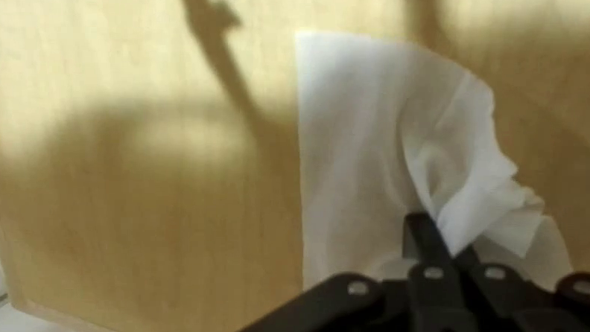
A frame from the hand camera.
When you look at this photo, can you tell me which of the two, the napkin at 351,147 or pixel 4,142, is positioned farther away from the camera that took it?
pixel 4,142
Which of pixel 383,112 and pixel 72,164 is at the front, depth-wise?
pixel 383,112
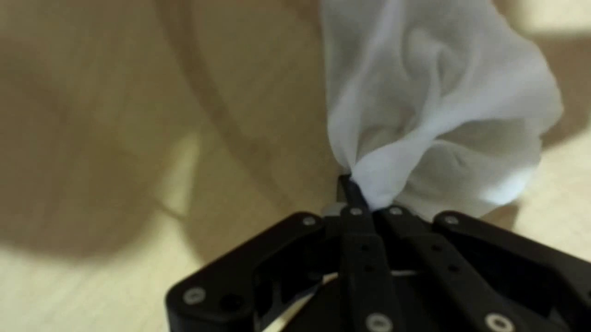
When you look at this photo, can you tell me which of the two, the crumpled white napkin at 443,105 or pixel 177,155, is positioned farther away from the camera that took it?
pixel 177,155
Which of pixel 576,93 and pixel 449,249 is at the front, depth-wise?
pixel 449,249
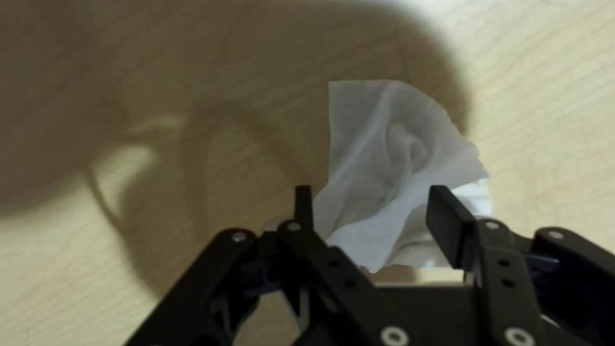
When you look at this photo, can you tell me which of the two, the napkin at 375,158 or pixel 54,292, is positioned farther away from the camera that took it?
pixel 54,292
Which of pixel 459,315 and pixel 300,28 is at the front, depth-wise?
pixel 459,315
